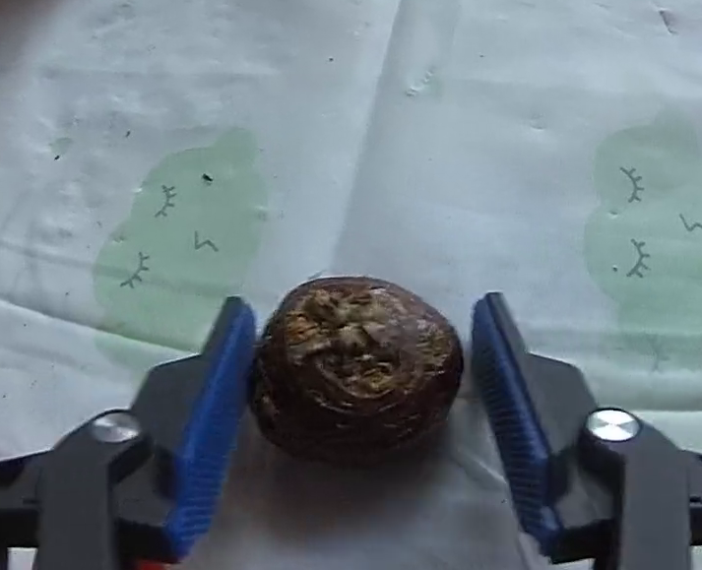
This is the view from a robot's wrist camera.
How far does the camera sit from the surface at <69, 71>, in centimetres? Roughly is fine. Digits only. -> 19
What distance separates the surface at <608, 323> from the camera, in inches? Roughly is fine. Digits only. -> 5
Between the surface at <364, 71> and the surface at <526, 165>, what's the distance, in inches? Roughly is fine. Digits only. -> 2
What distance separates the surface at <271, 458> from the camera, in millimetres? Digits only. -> 124
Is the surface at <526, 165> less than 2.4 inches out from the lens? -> Nope
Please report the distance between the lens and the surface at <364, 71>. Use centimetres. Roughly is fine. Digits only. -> 17
